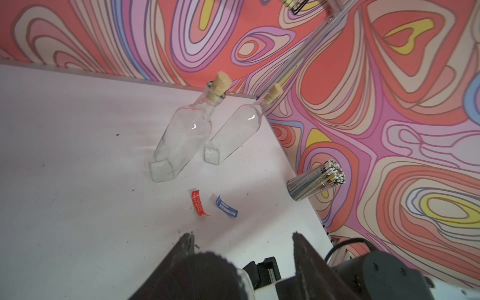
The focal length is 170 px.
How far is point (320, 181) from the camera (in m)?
0.57
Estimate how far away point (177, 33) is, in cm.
45.4
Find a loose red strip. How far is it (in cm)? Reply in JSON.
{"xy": [199, 206], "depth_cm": 40.9}
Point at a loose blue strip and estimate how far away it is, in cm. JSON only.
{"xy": [227, 207], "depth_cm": 45.1}
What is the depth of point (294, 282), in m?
0.14
